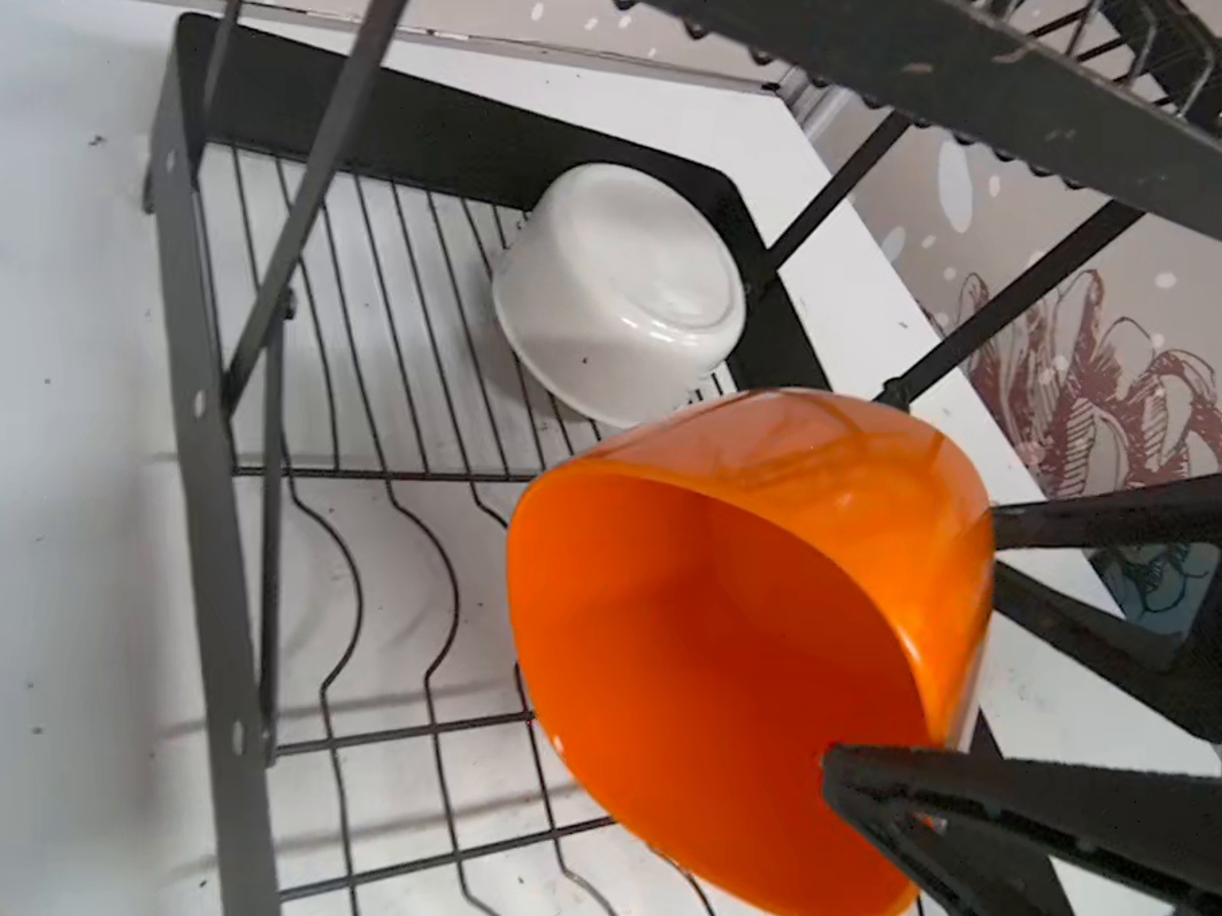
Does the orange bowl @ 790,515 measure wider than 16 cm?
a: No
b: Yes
a

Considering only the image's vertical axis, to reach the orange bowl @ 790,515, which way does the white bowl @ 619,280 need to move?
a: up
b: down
b

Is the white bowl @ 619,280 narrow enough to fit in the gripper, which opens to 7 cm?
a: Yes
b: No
b

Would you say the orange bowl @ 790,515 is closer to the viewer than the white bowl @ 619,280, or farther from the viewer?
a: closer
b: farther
a

